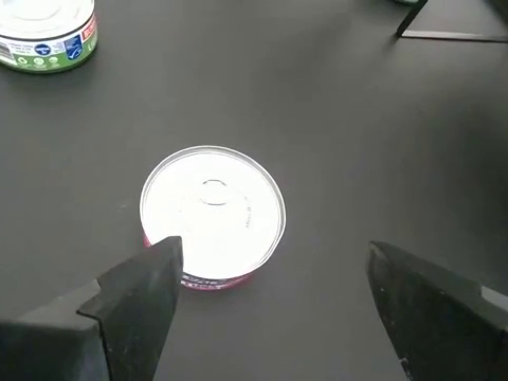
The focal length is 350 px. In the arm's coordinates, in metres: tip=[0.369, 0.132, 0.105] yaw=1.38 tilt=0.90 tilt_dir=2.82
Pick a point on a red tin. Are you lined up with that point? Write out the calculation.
Red tin: pixel (213, 216)
Going straight down, the gripper lands at: (233, 318)
Offset right in the image ≈ -0.018 m
Offset up in the image ≈ 0.051 m
Image right, in the arm's axes = (cos(yaw), sin(yaw)) = (cos(1.38), sin(1.38)) = (0.190, 0.982)
Image up, in the arm's axes = (-sin(yaw), cos(yaw)) = (-0.982, 0.190)
Move = offset right × image right + offset up × image up = -0.018 × (0.190, 0.982) + 0.051 × (-0.982, 0.190) = (-0.054, -0.008) m
New position = tip + move = (0.369, 0.132) + (-0.054, -0.008) = (0.315, 0.124) m
Distance to move = √((-0.054)² + (-0.008)²) = 0.055 m
Lined up (within 0.02 m)? 0.055 ≥ 0.02, so no
